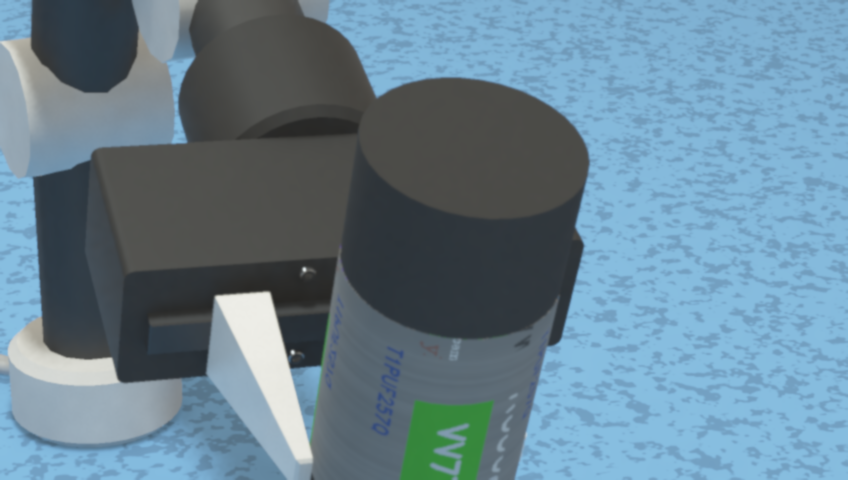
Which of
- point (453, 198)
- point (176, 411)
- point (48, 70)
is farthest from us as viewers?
point (176, 411)

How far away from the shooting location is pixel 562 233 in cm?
54.8

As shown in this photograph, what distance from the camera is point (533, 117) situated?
56.6 cm

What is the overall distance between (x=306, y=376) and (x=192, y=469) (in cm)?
9.3

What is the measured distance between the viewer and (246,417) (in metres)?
0.641

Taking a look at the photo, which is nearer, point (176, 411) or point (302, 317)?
point (302, 317)

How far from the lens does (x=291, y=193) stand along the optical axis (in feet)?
2.223

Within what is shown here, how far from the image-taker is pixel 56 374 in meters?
0.881

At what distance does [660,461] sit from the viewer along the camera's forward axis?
0.890m

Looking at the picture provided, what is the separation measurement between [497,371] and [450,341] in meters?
0.019

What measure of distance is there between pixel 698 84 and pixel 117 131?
545mm

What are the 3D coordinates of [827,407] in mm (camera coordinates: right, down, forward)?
(175, 73, 935)

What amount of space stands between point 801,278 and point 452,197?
1.810 feet

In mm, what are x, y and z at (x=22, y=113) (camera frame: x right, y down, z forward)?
(-155, -49, 836)

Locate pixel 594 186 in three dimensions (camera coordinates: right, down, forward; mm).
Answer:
(92, -29, 1160)

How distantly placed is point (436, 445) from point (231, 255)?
107 millimetres

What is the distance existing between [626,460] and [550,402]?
57mm

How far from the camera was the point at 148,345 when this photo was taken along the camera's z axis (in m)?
0.651

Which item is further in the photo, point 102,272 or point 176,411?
point 176,411

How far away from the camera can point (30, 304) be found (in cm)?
101.7

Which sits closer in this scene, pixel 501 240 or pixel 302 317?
pixel 501 240

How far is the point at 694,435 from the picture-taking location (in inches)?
35.86

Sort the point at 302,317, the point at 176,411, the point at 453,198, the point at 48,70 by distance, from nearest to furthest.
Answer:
the point at 453,198 → the point at 302,317 → the point at 48,70 → the point at 176,411
